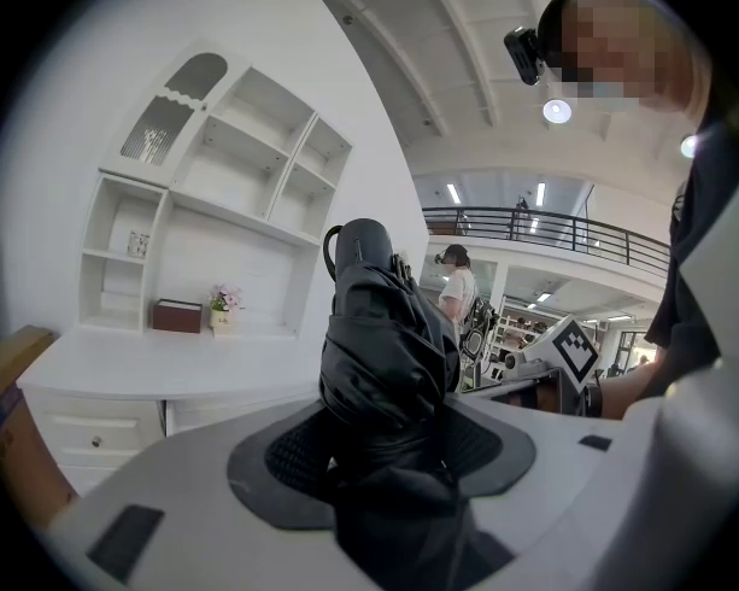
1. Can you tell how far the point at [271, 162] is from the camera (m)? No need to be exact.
It's roughly 0.71 m from the lens.
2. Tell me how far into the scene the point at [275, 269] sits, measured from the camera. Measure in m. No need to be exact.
About 0.97 m.
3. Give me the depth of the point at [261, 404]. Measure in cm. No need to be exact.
About 51 cm from the camera.
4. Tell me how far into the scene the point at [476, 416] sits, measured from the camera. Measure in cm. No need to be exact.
Depth: 7 cm.
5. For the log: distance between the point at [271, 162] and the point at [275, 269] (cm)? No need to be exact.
It comes to 56 cm.
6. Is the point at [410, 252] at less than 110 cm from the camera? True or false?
False.
